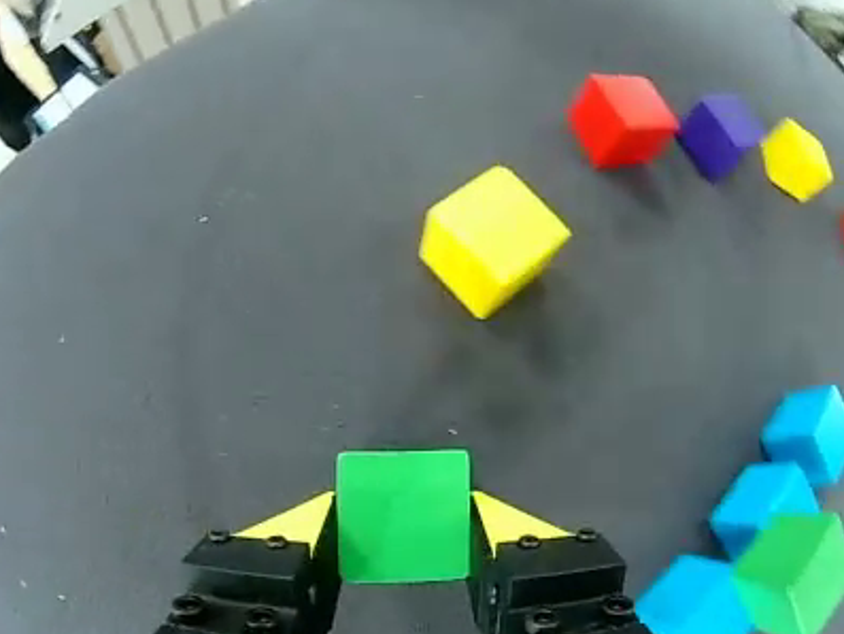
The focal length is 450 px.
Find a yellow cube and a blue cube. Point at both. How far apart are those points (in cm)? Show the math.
Yellow cube: at (494, 235), depth ≈ 12.2 cm
Blue cube: at (691, 611), depth ≈ 9.9 cm
Offset in the image plane ≈ 12.9 cm
Depth offset = 12.2 - 9.9 = 2.3 cm
Distance = sqrt(offset in the image plane^2 + depth offset^2) = sqrt(12.9^2 + 2.3^2) = 13.1 cm
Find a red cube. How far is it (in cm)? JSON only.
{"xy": [621, 118], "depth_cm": 14.4}
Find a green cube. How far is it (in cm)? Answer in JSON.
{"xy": [402, 501], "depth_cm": 9.5}
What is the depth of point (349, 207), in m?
0.155
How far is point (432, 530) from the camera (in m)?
0.093
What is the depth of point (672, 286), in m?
0.159
